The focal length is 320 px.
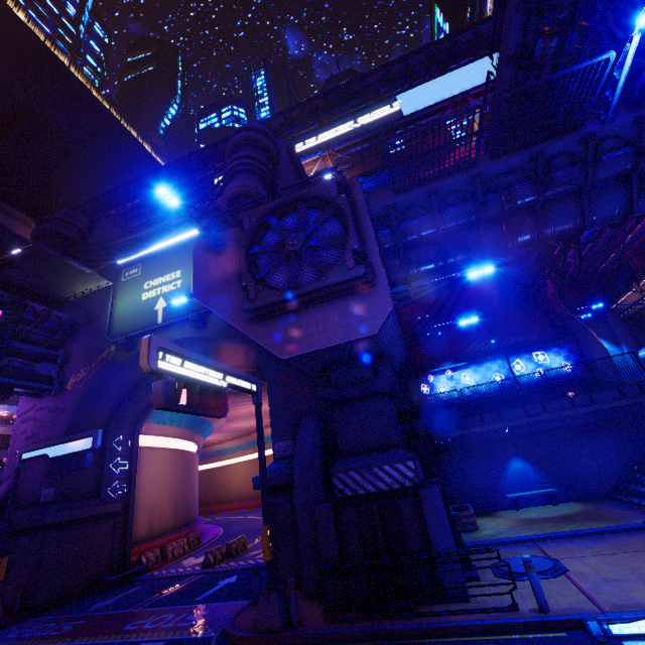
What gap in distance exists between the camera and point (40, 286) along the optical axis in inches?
722

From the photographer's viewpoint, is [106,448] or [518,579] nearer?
[518,579]

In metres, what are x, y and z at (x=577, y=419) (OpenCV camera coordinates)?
(14.56, 5.54, 18.38)

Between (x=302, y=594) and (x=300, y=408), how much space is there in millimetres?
6595

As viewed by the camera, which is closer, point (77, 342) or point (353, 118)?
point (77, 342)

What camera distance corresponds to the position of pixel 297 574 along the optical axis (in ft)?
40.0

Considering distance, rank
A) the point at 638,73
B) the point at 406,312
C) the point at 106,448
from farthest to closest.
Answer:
the point at 406,312 > the point at 106,448 > the point at 638,73

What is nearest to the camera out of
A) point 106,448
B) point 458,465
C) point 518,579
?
point 518,579

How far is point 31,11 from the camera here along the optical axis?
7219 centimetres

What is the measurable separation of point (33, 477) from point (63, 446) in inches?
213

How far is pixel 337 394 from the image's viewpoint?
12.2m

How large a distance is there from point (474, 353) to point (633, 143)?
19.9m

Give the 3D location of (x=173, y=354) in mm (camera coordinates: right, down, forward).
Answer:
(-3752, 801, 8141)

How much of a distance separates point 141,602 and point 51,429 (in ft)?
37.4

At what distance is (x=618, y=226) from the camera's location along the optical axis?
12305 millimetres

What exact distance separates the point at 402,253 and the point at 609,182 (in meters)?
7.60

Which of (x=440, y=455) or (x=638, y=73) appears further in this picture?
(x=440, y=455)

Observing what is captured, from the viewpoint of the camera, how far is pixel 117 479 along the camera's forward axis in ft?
69.4

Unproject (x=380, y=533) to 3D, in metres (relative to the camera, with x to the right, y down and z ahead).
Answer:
(1.71, 6.23, 9.52)

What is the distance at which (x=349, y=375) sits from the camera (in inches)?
475

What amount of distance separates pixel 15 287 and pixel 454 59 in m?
48.8

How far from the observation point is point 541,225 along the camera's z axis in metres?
11.5

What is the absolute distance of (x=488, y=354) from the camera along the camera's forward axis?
1093 inches
